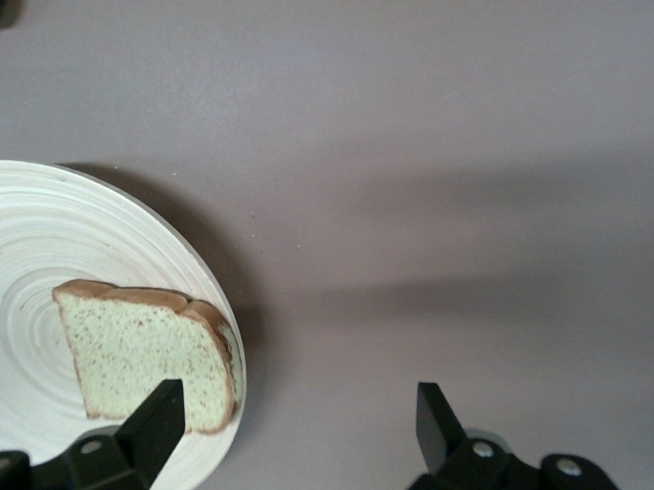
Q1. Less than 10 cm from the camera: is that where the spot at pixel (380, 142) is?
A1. no

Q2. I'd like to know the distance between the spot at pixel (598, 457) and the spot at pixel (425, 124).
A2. Approximately 298 mm.

